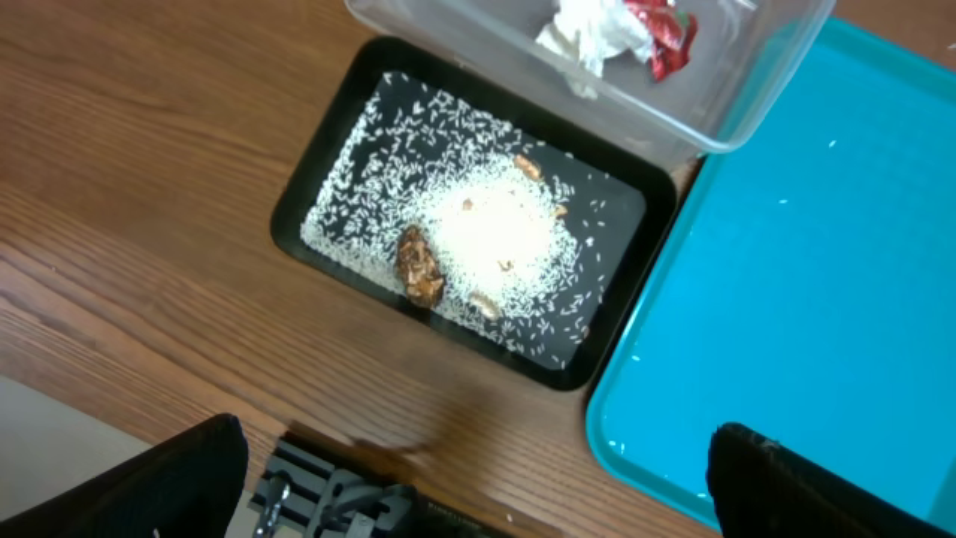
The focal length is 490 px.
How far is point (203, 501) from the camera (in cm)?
8.2
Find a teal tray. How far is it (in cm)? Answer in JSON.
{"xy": [787, 338], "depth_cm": 39.5}
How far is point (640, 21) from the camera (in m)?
0.371
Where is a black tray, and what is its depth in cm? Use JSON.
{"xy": [386, 54], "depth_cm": 38.6}
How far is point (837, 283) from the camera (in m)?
0.396
